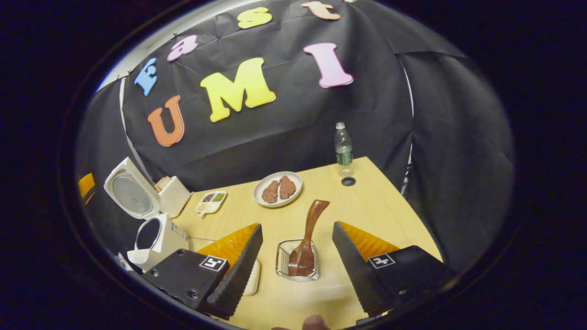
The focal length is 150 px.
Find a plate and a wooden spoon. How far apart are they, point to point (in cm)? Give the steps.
Plate: at (257, 191), depth ≈ 59.2 cm
Wooden spoon: at (300, 266), depth ≈ 20.7 cm
Difference in the image plane ≈ 18.4 cm
Depth difference = 59.2 - 20.7 = 38.5 cm
Total distance = sqrt(difference in the image plane^2 + depth difference^2) = sqrt(18.4^2 + 38.5^2) = 42.7 cm
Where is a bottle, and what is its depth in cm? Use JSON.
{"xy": [343, 147], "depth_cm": 49.4}
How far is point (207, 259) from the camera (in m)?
0.062
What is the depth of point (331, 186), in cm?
52.5
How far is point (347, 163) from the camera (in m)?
0.518
